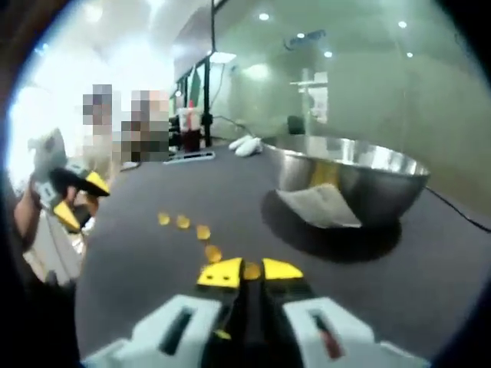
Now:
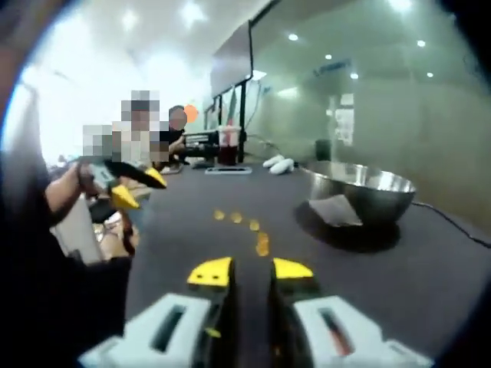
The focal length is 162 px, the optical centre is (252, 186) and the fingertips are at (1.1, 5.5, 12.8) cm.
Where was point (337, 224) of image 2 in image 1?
[324, 224]
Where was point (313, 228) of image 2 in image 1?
[286, 227]
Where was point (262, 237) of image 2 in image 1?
[212, 252]
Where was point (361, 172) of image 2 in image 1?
[348, 148]
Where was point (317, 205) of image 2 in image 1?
[289, 198]
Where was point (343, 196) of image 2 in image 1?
[330, 184]
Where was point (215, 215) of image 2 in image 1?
[160, 220]
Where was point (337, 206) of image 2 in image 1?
[323, 198]
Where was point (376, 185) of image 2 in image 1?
[368, 164]
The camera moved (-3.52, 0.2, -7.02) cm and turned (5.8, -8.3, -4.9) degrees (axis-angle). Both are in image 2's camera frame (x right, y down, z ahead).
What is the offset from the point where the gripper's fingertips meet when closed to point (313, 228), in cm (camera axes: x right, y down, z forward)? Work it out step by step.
Same point in image 1: (286, 227)
Lens distortion: too large to triangulate
Estimated depth ≈ 23.1 cm
Right of the camera ≈ 9.4 cm
Down from the camera ≈ 6.5 cm
Offset = (right, down, depth) - fingertips = (9.4, 6.5, 23.1) - (1.1, 5.5, 12.8) = (8.3, 1.0, 10.3) cm
Would closing now pinch that exact spot? no
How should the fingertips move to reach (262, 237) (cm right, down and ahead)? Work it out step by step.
Same point in image 1: (212, 252)
Lens distortion: too large to triangulate
Estimated depth ≈ 20.4 cm
Right of the camera ≈ 1.4 cm
Down from the camera ≈ 6.8 cm
Offset = (right, down, depth) - fingertips = (1.4, 6.8, 20.4) - (1.1, 5.5, 12.8) = (0.3, 1.3, 7.6) cm
Would closing now pinch that exact spot? no
